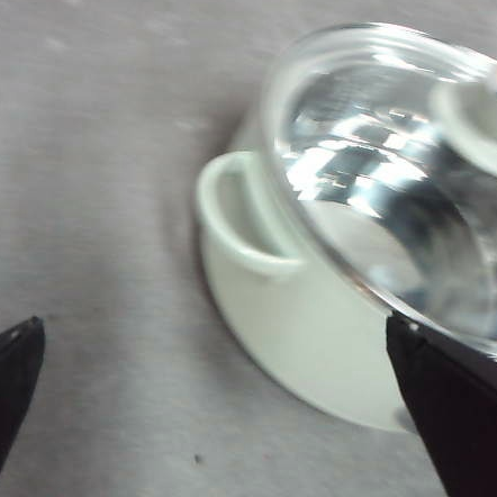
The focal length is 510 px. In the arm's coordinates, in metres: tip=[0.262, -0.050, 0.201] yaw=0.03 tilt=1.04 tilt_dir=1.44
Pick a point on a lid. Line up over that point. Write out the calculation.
Lid: pixel (418, 156)
Where the gripper would land: (125, 487)
Error right in the image: about 0.189 m
Error up in the image: about 0.220 m
Image right, in the arm's axes = (cos(yaw), sin(yaw)) = (cos(0.03), sin(0.03)) = (1.000, 0.030)
Image up, in the arm's axes = (-sin(yaw), cos(yaw)) = (-0.030, 1.000)
Move = error right * image right + error up * image up = 0.189 * (1.000, 0.030) + 0.220 * (-0.030, 1.000) = (0.182, 0.226) m
Goal = tip + move = (0.262, -0.050) + (0.182, 0.226) = (0.444, 0.176) m
Distance to move = sqrt(0.182^2 + 0.226^2) = 0.290 m
Lined up to begin with (within 0.02 m)? 0.290 >= 0.02, so no
